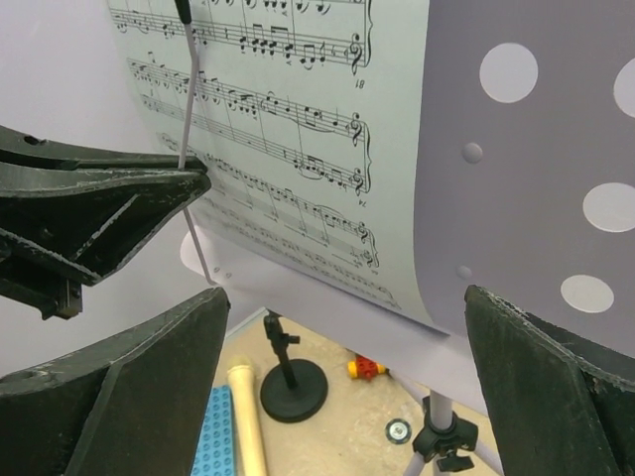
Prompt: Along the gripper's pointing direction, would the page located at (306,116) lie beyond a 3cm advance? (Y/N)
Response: Y.

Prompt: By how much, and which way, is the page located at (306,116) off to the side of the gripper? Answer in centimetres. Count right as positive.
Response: -1.4

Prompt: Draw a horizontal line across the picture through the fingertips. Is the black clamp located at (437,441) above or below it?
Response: Below.

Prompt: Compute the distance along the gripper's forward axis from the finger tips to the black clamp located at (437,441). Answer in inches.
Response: 2.2

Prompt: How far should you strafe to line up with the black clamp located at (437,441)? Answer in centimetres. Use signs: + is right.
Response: +8.4

